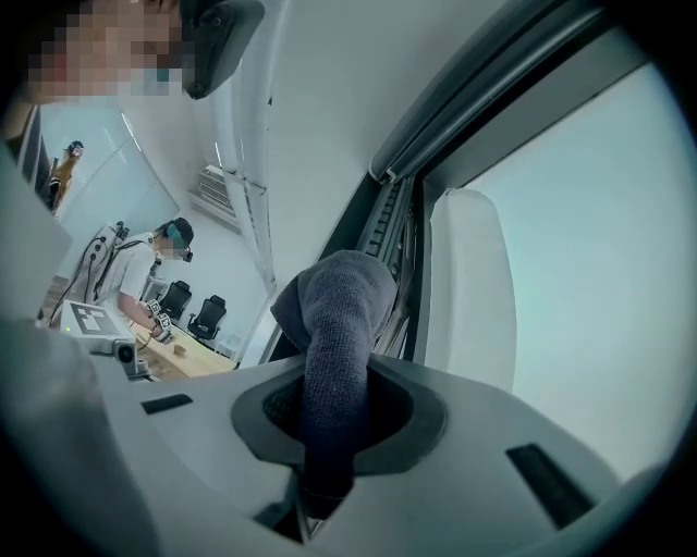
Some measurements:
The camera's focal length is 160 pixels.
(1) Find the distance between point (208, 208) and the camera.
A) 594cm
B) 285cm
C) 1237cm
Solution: B
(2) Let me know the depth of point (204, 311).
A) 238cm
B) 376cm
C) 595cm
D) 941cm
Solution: A
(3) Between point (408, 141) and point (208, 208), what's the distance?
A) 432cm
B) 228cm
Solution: A
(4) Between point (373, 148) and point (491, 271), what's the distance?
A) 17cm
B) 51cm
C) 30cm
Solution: C
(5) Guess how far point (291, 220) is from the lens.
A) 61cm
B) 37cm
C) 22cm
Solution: A
